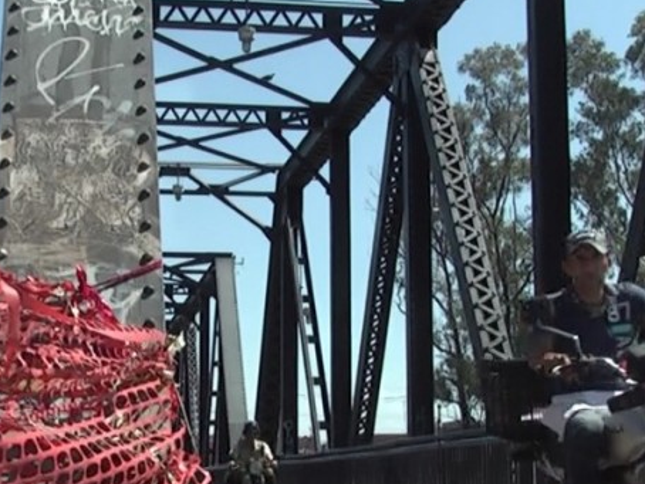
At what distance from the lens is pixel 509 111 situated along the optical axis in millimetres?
31536

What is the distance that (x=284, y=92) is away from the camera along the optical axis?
71.4ft

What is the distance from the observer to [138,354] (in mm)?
4757

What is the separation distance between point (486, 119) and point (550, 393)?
26.7 m

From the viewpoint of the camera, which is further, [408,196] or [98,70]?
[408,196]

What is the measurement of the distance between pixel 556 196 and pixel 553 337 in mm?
7903

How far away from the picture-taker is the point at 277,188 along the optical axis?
95.2 feet

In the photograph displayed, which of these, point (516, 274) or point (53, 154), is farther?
point (516, 274)

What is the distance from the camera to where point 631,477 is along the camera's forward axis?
466 centimetres

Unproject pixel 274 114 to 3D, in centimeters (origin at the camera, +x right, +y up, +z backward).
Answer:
(-86, 232, -2477)

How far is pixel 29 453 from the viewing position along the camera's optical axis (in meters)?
4.20

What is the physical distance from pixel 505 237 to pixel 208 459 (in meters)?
17.9

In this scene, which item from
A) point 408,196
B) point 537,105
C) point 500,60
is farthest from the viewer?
point 500,60

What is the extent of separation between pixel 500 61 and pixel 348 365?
1146 centimetres

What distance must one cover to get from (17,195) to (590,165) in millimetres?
25789

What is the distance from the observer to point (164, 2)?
18.6 metres

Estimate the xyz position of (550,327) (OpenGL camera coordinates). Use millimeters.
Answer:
(870, -326, -5154)

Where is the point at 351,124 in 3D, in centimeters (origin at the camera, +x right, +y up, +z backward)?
(50, 201, -2321)

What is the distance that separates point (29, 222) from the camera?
555 centimetres

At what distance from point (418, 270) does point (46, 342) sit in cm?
1372

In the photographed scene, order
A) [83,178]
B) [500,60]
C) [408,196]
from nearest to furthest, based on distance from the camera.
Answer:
[83,178] < [408,196] < [500,60]

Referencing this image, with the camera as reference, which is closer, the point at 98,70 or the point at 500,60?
the point at 98,70

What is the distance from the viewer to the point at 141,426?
4620 mm
